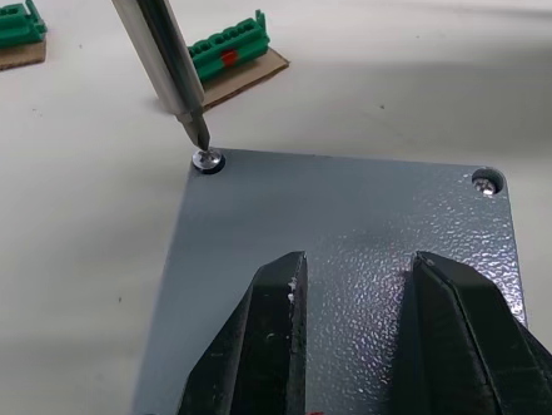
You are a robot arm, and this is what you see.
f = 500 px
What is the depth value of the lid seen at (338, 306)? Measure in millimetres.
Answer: Roughly 96 millimetres
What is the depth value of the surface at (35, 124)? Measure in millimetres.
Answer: Roughly 202 millimetres
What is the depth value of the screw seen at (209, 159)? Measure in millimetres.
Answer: Roughly 119 millimetres
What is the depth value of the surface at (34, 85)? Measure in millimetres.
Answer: Roughly 215 millimetres
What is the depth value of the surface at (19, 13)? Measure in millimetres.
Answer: Roughly 216 millimetres
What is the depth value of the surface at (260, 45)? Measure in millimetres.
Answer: Roughly 211 millimetres
